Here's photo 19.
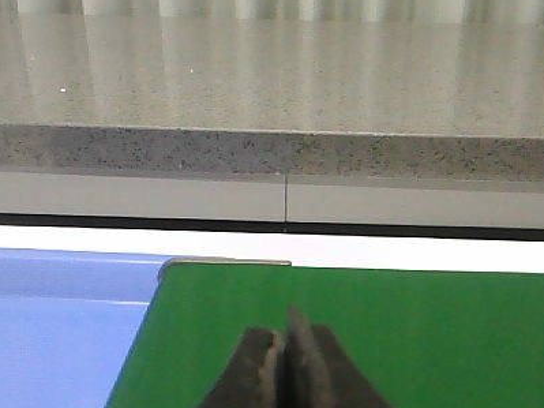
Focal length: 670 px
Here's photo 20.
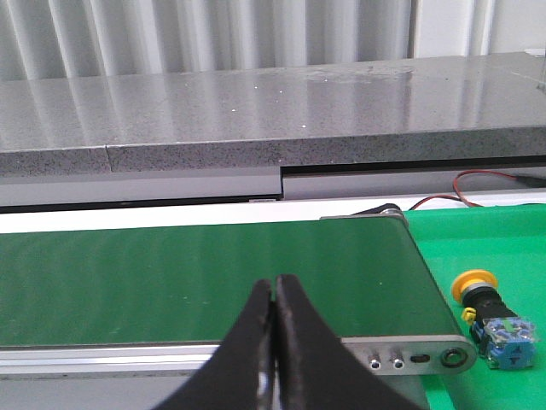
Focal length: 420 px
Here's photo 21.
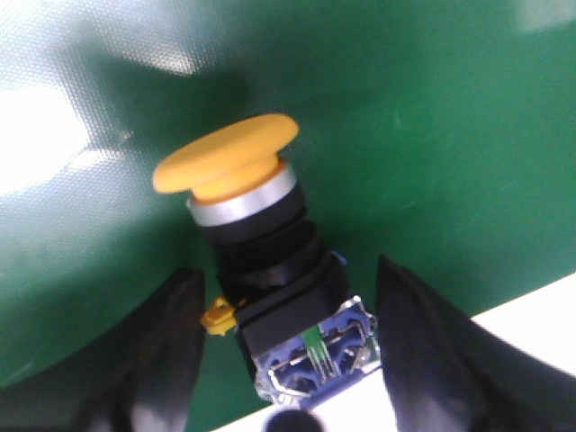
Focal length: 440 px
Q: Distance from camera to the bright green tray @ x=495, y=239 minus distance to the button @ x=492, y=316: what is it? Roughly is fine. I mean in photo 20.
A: 14 centimetres.
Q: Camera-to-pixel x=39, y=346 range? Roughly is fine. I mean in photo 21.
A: 13 centimetres.
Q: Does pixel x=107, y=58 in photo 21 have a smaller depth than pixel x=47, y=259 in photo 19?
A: Yep.
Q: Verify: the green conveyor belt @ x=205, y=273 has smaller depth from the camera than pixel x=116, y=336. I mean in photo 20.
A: Nope.
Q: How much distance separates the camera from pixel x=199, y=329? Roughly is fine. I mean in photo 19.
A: 34 centimetres.
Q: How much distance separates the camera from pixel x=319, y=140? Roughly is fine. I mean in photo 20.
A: 55 centimetres.
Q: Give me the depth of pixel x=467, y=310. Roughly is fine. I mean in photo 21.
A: 15 centimetres.
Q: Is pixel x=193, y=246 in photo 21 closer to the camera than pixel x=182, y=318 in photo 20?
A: Yep.
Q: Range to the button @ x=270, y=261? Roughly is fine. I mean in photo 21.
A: 11 centimetres.
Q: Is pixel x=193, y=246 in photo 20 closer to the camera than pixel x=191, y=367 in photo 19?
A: Nope.
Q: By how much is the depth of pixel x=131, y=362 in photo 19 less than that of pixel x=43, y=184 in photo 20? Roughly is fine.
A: 27 centimetres.
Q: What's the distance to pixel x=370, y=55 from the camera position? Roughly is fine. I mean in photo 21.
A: 12 centimetres.
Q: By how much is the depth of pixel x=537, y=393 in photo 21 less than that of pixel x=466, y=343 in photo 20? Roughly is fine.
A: 18 centimetres.
